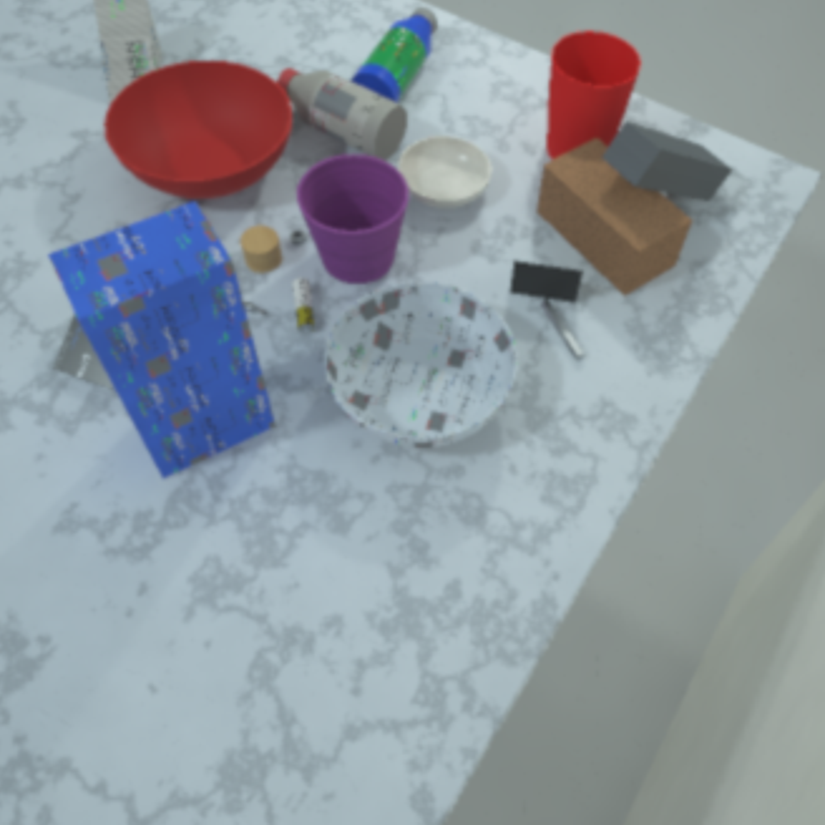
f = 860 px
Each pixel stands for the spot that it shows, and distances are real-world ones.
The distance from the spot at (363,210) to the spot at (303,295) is 10.2 centimetres.
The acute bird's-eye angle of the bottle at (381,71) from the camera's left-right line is 67°.
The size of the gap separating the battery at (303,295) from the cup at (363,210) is 2.0 centimetres.
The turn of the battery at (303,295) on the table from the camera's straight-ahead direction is 9°.
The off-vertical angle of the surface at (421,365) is 90°.
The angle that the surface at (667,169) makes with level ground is 90°.
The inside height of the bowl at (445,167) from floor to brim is 2.1 centimetres.
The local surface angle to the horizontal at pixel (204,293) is 90°.
